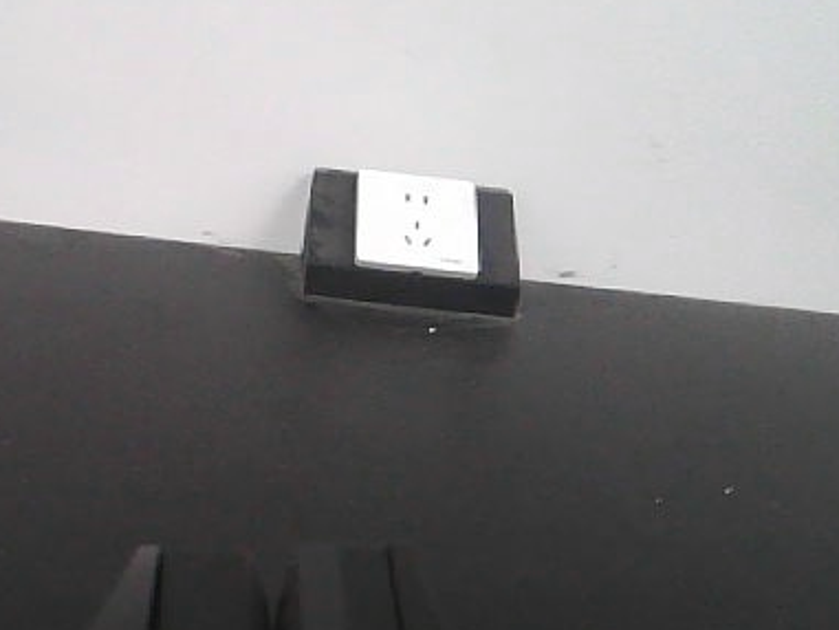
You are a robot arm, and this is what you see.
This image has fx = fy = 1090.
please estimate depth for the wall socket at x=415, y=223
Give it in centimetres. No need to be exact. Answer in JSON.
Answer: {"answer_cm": 75}
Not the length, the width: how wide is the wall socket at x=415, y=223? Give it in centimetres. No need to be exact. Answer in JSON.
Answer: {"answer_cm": 9}
